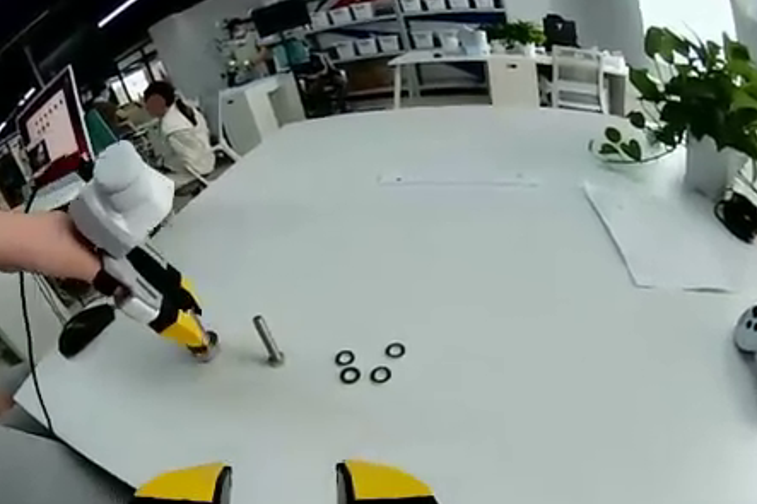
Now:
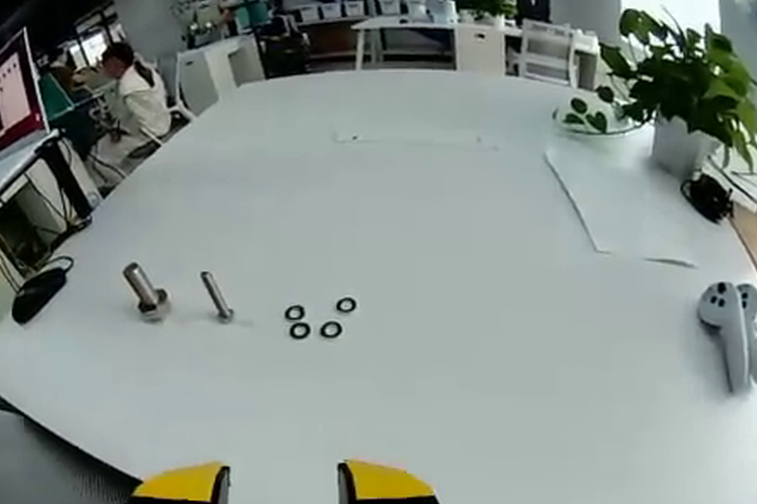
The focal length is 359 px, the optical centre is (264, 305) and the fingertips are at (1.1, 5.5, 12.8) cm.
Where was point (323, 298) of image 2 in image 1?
[373, 343]
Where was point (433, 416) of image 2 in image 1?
[477, 458]
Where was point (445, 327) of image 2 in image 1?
[491, 369]
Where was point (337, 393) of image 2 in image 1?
[384, 437]
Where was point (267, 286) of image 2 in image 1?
[316, 328]
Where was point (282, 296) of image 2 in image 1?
[332, 340]
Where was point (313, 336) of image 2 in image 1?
[363, 381]
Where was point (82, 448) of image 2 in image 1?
[120, 477]
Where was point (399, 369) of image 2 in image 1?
[445, 413]
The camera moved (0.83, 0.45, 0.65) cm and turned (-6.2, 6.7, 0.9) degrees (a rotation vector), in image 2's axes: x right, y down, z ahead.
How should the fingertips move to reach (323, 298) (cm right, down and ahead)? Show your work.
Match in image 1: (373, 343)
Lens distortion: small
Corrected for the turn = (373, 343) rotated by (6.2, -6.7, -0.9) degrees = (328, 302)
Shift in x = 328 - 323 = 5 px, too small to triangulate
Estimated depth ≈ 34.9 cm
Right of the camera = (x - centre x) × depth / focal length = (323 - 264) × 34.9 / 359 = 5.7 cm
Down from the camera = (y - centre y) × depth / focal length = (298 - 305) × 34.9 / 359 = -0.7 cm
From the fingertips = (right, down, depth) - fingertips = (5.7, -0.7, 34.9) - (1.1, 5.5, 12.8) = (4.6, -6.2, 22.1) cm
Between the fingers? no
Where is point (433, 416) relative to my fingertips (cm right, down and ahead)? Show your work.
Match in image 1: (477, 458)
Lens distortion: too large to triangulate
Estimated depth ≈ 23.9 cm
Right of the camera ≈ 12.6 cm
Down from the camera ≈ 8.3 cm
From the fingertips = (right, down, depth) - fingertips = (12.6, 8.3, 23.9) - (1.1, 5.5, 12.8) = (11.5, 2.8, 11.1) cm
Between the fingers? no
